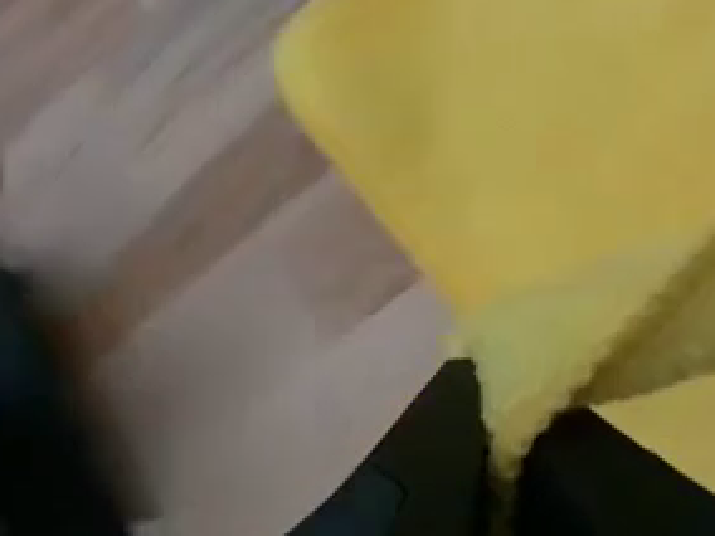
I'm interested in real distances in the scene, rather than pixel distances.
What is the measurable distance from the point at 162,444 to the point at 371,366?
7.3 cm

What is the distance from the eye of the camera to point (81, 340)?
0.27 metres

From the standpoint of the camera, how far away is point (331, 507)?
6.6cm

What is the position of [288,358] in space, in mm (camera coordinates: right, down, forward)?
(-20, 27, 242)

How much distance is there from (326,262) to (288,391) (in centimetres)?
3.9

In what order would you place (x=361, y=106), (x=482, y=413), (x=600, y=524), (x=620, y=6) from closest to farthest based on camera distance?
1. (x=600, y=524)
2. (x=482, y=413)
3. (x=620, y=6)
4. (x=361, y=106)

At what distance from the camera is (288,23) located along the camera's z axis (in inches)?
9.93

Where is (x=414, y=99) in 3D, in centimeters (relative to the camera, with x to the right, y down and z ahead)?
(1.6, -4.8, 23.3)

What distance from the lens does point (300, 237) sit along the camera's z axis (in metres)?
0.24

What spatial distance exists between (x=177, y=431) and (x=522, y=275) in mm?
116

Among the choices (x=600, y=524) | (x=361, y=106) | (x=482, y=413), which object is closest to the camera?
(x=600, y=524)

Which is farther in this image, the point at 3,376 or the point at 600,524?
the point at 3,376

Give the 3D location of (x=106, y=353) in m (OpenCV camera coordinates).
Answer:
(-0.080, 0.027, 0.267)

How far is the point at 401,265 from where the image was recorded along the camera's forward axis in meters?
0.23

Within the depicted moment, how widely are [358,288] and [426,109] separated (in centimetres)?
5.5

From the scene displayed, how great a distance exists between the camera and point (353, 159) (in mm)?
237

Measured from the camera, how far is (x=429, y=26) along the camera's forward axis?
0.763 ft

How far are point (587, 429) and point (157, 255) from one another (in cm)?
20.3

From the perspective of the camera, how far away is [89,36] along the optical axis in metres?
0.28

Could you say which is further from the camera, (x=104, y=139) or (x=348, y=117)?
(x=104, y=139)

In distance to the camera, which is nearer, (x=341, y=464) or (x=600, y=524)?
(x=600, y=524)

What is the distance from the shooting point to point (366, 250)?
235 millimetres

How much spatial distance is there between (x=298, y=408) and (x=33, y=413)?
82 mm
